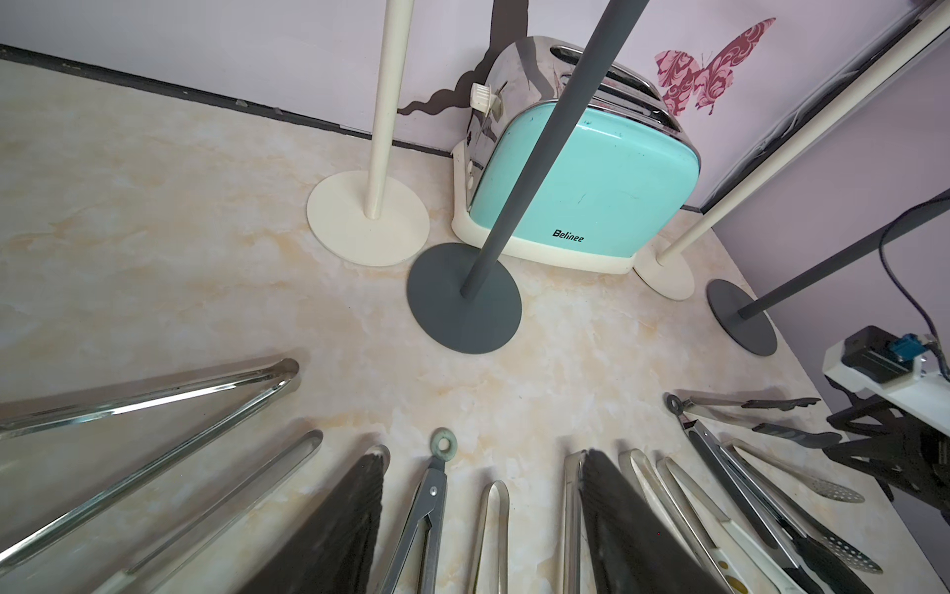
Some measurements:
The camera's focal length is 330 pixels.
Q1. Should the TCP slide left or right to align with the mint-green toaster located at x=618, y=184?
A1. right

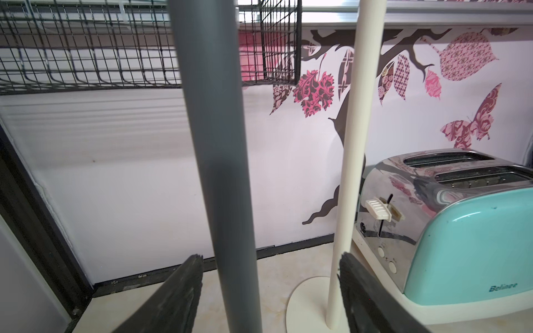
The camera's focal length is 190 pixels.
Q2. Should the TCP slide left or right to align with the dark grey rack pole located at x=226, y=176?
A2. left

